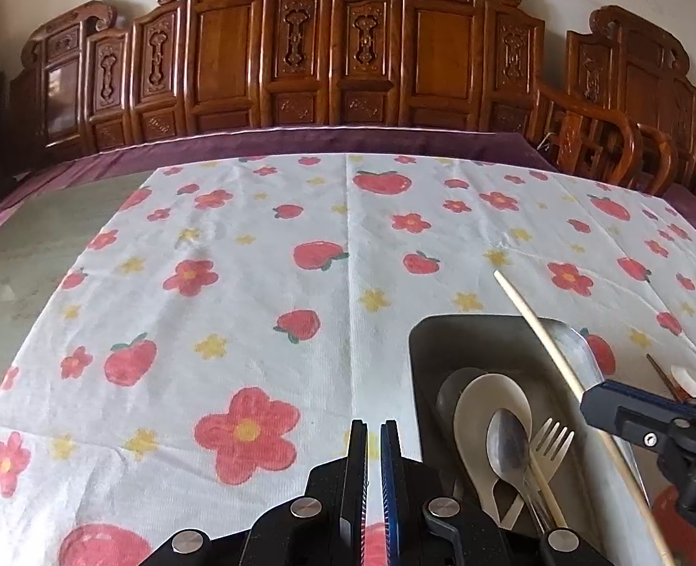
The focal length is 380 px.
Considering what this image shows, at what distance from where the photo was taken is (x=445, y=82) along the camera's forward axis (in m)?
1.093

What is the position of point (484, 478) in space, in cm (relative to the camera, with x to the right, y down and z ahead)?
(7.4, 10.5, 17.9)

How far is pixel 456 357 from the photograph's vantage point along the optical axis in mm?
242

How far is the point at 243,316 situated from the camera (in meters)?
0.307

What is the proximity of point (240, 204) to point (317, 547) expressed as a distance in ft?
1.465

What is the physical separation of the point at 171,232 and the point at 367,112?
917 mm

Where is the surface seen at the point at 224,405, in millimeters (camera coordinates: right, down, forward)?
(-85, 80, 239)

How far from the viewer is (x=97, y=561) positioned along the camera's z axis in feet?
0.473

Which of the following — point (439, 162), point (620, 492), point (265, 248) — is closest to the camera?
point (620, 492)

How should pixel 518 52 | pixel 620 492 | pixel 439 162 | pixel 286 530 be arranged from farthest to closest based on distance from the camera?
1. pixel 518 52
2. pixel 439 162
3. pixel 620 492
4. pixel 286 530

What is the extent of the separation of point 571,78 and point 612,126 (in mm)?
489

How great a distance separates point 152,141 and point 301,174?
95.6 centimetres

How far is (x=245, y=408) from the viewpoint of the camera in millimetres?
237

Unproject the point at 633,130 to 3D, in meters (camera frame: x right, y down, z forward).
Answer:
(0.608, -0.365, 0.620)

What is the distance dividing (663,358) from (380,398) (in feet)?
0.915

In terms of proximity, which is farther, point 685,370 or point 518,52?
point 518,52

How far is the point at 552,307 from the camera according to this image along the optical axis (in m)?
0.318

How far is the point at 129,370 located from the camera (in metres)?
0.260

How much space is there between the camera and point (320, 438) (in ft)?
0.727

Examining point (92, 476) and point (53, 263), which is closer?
point (92, 476)

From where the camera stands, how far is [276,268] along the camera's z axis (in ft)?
1.173

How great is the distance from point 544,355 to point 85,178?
1233 millimetres

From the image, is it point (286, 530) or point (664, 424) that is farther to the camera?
point (664, 424)
